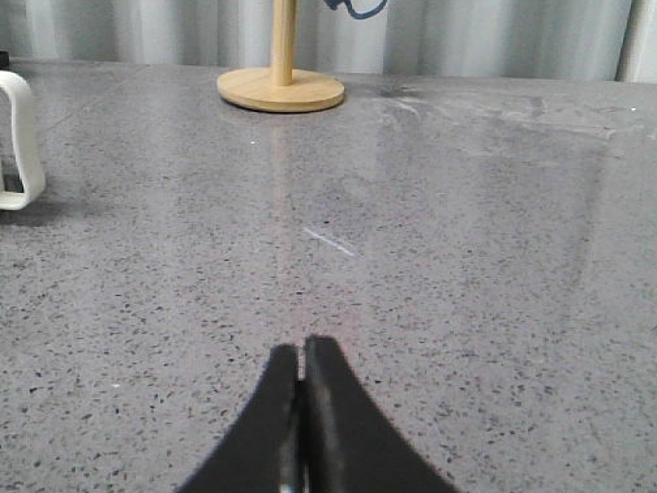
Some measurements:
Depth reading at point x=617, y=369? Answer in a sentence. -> Point x=617, y=369 is at a depth of 25.9 cm.
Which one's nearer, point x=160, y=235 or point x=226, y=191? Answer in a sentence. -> Between point x=160, y=235 and point x=226, y=191, the one that comes first in depth is point x=160, y=235.
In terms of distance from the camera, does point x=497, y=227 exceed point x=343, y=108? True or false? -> false
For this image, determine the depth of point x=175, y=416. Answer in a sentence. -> The camera's distance to point x=175, y=416 comes out to 22.4 cm.
